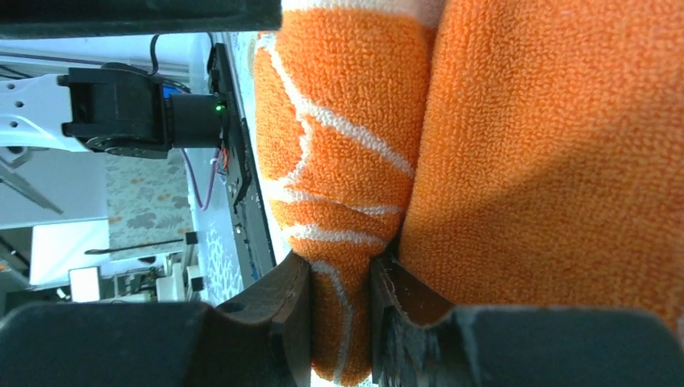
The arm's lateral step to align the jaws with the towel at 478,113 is 3.5 cm to the right.
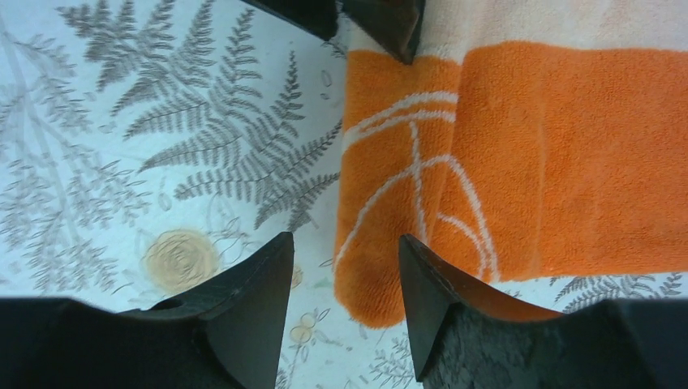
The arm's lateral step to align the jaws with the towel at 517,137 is 9.0 cm to the right.
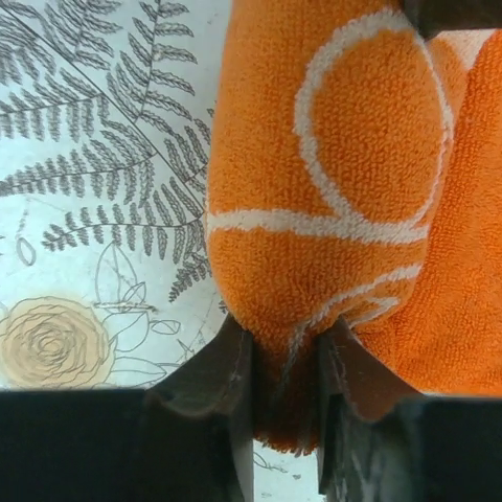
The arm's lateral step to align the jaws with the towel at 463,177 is 5.8 cm to the right.
